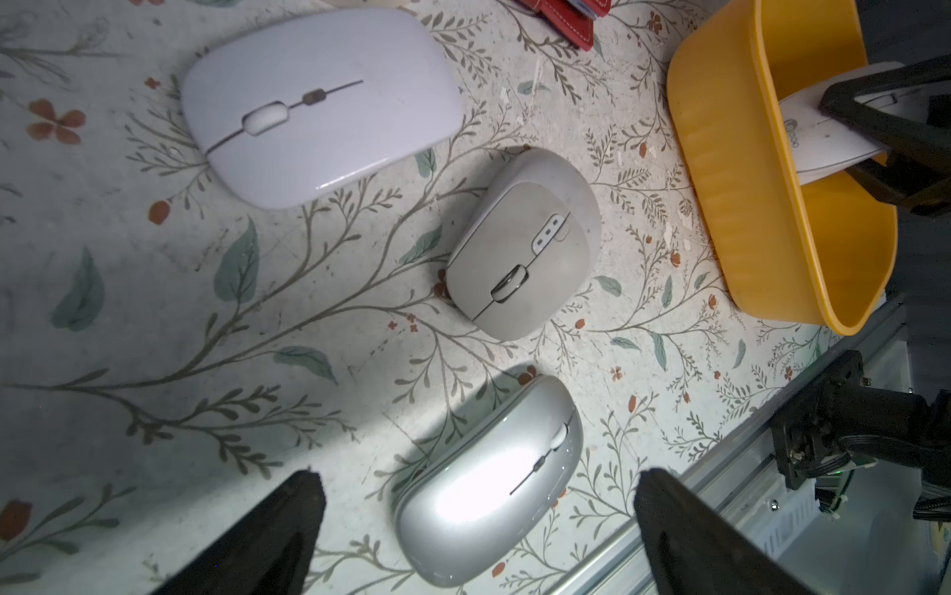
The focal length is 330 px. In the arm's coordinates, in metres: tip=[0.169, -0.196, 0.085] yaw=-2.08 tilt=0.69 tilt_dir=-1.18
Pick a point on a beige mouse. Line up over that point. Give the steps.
Beige mouse: pixel (525, 247)
Spot straight below the gripper: (405, 417)
Gap right in the image ≈ 0.045 m
Gap up in the image ≈ 0.074 m
Image right, in the arm's axes = (cos(yaw), sin(yaw)) = (cos(-2.08), sin(-2.08)) = (-0.487, -0.873)
Image up, in the arm's axes = (-sin(yaw), cos(yaw)) = (0.873, -0.487)
Move = gap right * image right + gap up * image up = 0.045 * (-0.487, -0.873) + 0.074 * (0.873, -0.487) = (0.043, -0.075) m
Target = tip + move = (0.169, -0.196) + (0.043, -0.075) = (0.212, -0.271) m
Distance to move = sqrt(0.043^2 + (-0.075)^2) = 0.086 m
Already lined up (within 0.02 m)? 0.086 >= 0.02, so no
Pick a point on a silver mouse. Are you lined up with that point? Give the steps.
Silver mouse: pixel (493, 519)
Spot straight below the gripper: (405, 417)
Gap right in the image ≈ 0.036 m
Gap up in the image ≈ -0.043 m
Image right, in the arm's axes = (cos(yaw), sin(yaw)) = (cos(-2.08), sin(-2.08)) = (-0.487, -0.873)
Image up, in the arm's axes = (-sin(yaw), cos(yaw)) = (0.873, -0.487)
Move = gap right * image right + gap up * image up = 0.036 * (-0.487, -0.873) + (-0.043) * (0.873, -0.487) = (-0.055, -0.010) m
Target = tip + move = (0.169, -0.196) + (-0.055, -0.010) = (0.114, -0.206) m
Distance to move = sqrt((-0.055)^2 + (-0.010)^2) = 0.056 m
Lined up (within 0.02 m)? 0.056 >= 0.02, so no
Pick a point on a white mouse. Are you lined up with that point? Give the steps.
White mouse: pixel (319, 103)
Spot straight below the gripper: (405, 417)
Gap right in the image ≈ -0.041 m
Gap up in the image ≈ 0.118 m
Image right, in the arm's axes = (cos(yaw), sin(yaw)) = (cos(-2.08), sin(-2.08)) = (-0.487, -0.873)
Image up, in the arm's axes = (-sin(yaw), cos(yaw)) = (0.873, -0.487)
Move = gap right * image right + gap up * image up = -0.041 * (-0.487, -0.873) + 0.118 * (0.873, -0.487) = (0.123, -0.022) m
Target = tip + move = (0.169, -0.196) + (0.123, -0.022) = (0.292, -0.218) m
Distance to move = sqrt(0.123^2 + (-0.022)^2) = 0.125 m
Lined up (within 0.02 m)? 0.125 >= 0.02, so no
